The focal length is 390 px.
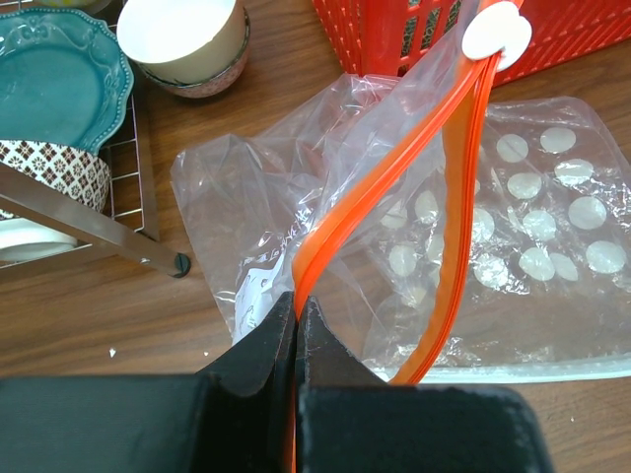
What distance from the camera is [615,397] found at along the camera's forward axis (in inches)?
12.19

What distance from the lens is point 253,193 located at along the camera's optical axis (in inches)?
14.00

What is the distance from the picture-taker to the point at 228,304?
1.134 feet

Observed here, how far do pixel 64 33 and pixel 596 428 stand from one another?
0.59m

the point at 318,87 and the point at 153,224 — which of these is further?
the point at 318,87

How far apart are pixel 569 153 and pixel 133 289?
420 mm

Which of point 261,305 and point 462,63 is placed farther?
point 261,305

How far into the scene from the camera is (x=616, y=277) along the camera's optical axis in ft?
1.08

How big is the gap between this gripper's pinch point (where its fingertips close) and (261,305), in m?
0.19

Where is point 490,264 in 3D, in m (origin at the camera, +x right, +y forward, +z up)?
(0.137, 0.311, -0.020)

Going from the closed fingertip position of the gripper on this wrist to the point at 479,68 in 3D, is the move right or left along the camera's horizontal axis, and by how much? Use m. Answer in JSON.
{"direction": "right", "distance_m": 0.051}

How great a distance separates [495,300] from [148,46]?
369 mm

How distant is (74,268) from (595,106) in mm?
533

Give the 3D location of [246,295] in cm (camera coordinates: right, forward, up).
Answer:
(-6.6, 33.9, -4.9)

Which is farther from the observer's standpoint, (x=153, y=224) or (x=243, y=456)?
(x=153, y=224)

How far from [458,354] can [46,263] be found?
0.35 meters

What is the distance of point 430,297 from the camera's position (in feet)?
1.07

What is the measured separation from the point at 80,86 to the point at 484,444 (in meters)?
0.44

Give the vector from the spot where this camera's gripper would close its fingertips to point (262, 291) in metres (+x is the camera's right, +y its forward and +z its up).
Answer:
(-0.043, 0.187, -0.020)

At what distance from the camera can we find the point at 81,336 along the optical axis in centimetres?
35.2

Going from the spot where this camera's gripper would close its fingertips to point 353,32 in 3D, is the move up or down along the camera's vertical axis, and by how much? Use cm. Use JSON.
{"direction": "up", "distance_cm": 17.4}

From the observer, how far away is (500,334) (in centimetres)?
32.1

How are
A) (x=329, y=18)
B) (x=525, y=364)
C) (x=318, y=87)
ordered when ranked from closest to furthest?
(x=525, y=364)
(x=329, y=18)
(x=318, y=87)

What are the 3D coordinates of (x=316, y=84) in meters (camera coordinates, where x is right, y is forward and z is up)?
(-0.005, 0.401, 0.163)

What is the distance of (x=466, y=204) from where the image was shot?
0.13m

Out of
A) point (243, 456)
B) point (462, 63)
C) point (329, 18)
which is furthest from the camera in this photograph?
point (329, 18)

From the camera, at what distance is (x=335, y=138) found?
35.7 centimetres
